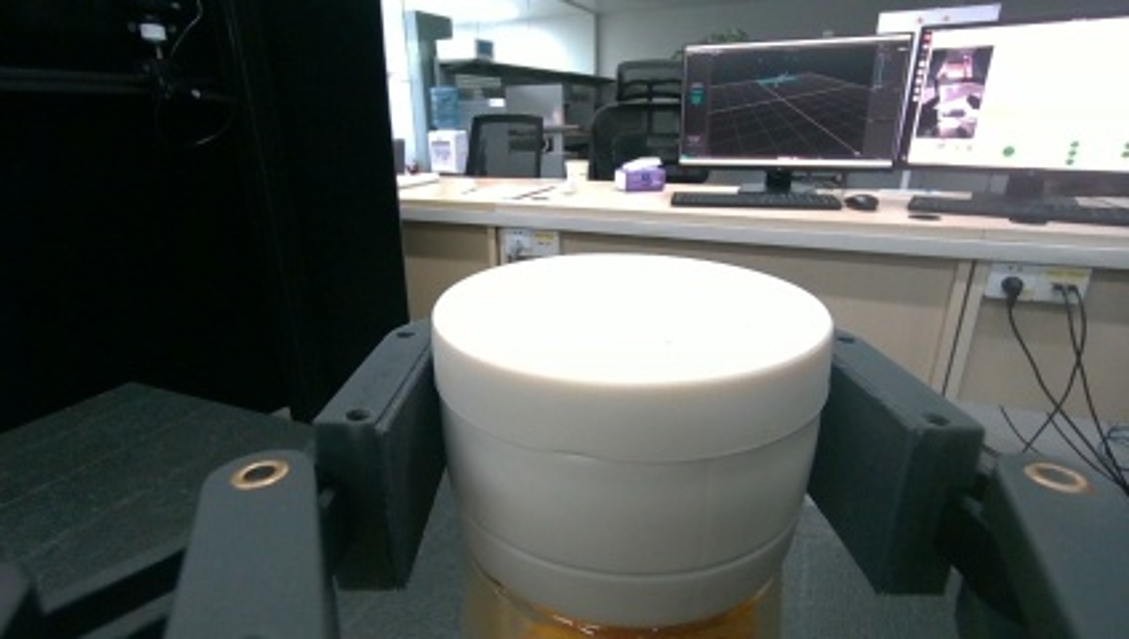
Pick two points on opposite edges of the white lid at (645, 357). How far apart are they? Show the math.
Physical span ≈ 4.9 cm
Edges: (439, 350), (827, 364)
Span in the image = √((827 - 439)² + (364 - 350)²) = 388 px
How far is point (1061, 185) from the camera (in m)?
1.52
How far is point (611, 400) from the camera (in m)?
0.06
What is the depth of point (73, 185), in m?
1.07
